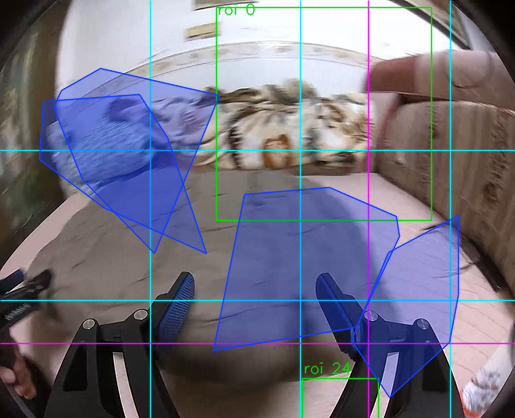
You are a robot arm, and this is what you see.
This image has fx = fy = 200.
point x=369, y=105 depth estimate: 58.4 cm
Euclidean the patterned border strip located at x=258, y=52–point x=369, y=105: 55.9 cm
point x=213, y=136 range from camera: 61.2 cm
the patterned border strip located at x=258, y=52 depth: 67.3 cm
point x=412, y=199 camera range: 45.3 cm
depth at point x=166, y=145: 58.9 cm
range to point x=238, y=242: 18.0 cm
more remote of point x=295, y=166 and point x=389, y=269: point x=295, y=166
